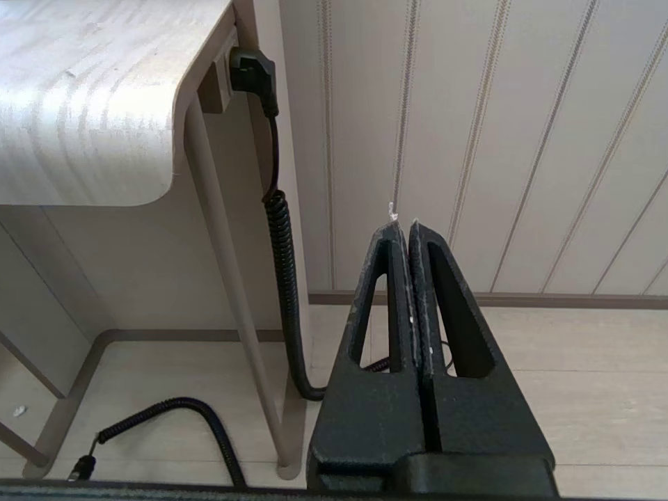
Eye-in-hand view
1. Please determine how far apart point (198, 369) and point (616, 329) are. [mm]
997 mm
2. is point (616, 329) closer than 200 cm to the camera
yep
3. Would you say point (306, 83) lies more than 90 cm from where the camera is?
nope
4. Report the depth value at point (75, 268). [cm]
91.3 cm
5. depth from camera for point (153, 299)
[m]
0.979 m
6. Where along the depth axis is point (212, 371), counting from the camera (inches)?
39.5 in
